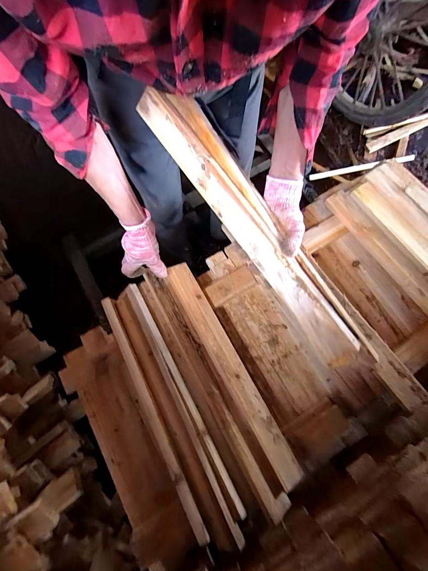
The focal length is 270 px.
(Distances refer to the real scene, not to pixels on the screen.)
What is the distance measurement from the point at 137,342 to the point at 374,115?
4.778 ft

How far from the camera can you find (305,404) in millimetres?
607

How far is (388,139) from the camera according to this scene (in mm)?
1259

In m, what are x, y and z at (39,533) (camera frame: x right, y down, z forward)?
(-0.327, 0.462, 0.508)

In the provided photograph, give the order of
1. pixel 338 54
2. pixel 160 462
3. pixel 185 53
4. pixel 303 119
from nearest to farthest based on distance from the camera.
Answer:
pixel 185 53
pixel 338 54
pixel 303 119
pixel 160 462

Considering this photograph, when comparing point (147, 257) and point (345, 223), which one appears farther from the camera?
point (345, 223)

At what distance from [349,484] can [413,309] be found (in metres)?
0.423

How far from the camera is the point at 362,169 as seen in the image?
119.3 cm

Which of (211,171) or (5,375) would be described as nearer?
(211,171)

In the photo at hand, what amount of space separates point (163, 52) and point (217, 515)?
0.677 metres

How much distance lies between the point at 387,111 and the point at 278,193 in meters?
1.182

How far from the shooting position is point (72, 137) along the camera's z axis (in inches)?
14.60

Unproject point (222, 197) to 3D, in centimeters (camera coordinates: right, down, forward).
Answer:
(1.4, -14.3, 44.5)

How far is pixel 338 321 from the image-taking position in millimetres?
419

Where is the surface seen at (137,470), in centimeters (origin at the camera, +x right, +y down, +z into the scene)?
(-16.5, 40.0, 58.9)

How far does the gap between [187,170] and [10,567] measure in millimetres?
723

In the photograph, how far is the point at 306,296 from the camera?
0.421 m

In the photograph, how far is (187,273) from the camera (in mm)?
627

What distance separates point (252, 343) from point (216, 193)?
36.1 cm

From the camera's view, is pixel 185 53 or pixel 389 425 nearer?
pixel 185 53

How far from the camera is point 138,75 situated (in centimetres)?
36.7

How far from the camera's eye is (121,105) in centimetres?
50.4

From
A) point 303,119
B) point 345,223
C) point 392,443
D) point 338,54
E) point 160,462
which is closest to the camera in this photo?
point 338,54
